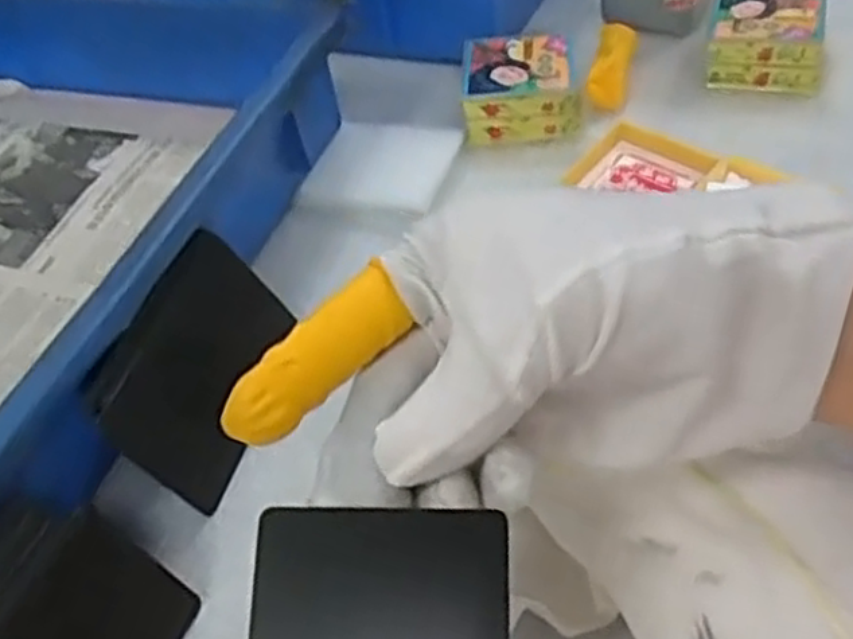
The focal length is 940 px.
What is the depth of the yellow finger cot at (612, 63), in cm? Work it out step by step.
Opposite edges: (621, 23), (601, 114)
Physical size ~ 4.8 cm
Apparent size = sqrt((621 - 601)**2 + (114 - 23)**2) = 93 px
Distance = focal length * physical size / apparent size = 940 * 4.8 / 93 = 48.5 cm
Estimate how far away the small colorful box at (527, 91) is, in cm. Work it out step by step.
Opposite edges: (461, 95), (581, 95)
Physical size ~ 5.9 cm
Apparent size = 581 - 461 = 120 px
Distance = focal length * physical size / apparent size = 940 * 5.9 / 120 = 46.2 cm
